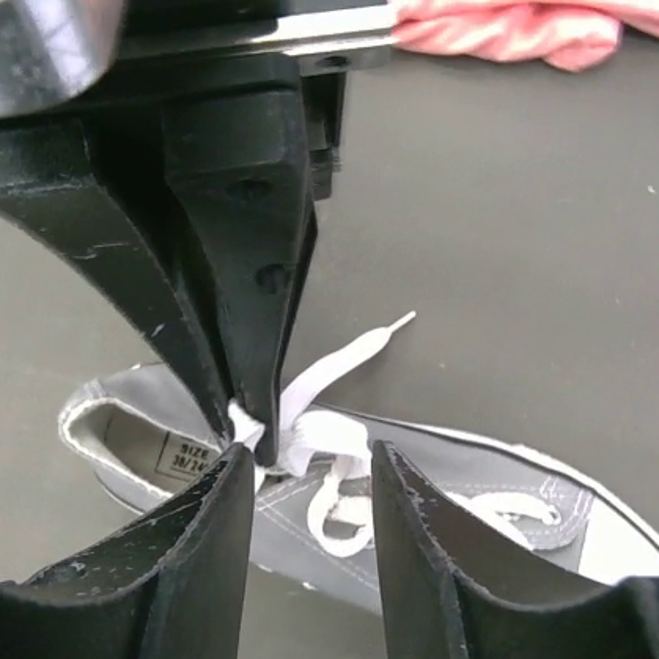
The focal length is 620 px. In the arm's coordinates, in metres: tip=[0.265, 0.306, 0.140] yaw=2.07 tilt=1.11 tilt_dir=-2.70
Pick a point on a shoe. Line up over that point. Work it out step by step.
Shoe: pixel (147, 441)
Spot straight below the gripper: (278, 491)
Error right in the image ≈ -0.055 m
Error up in the image ≈ 0.019 m
Image right, in the arm's axes = (cos(yaw), sin(yaw)) = (cos(2.07), sin(2.07)) = (-0.479, 0.878)
Image up, in the arm's axes = (-sin(yaw), cos(yaw)) = (-0.878, -0.479)
Move = error right × image right + error up × image up = -0.055 × (-0.479, 0.878) + 0.019 × (-0.878, -0.479) = (0.010, -0.057) m
Target = tip + move = (0.265, 0.306) + (0.010, -0.057) = (0.275, 0.249) m
Length of the move = √(0.010² + (-0.057)²) = 0.058 m
Lined up before the move (within 0.02 m)? 0.058 ≥ 0.02, so no
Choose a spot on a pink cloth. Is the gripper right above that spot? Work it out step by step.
Pink cloth: pixel (573, 32)
Spot straight below the gripper: (278, 491)
Error right in the image ≈ 0.145 m
Error up in the image ≈ 0.234 m
Image right, in the arm's axes = (cos(yaw), sin(yaw)) = (cos(2.07), sin(2.07)) = (-0.479, 0.878)
Image up, in the arm's axes = (-sin(yaw), cos(yaw)) = (-0.878, -0.479)
Move = error right × image right + error up × image up = 0.145 × (-0.479, 0.878) + 0.234 × (-0.878, -0.479) = (-0.275, 0.015) m
Target = tip + move = (0.265, 0.306) + (-0.275, 0.015) = (-0.010, 0.321) m
Length of the move = √((-0.275)² + 0.015²) = 0.275 m
Lined up (within 0.02 m)? 0.275 ≥ 0.02, so no
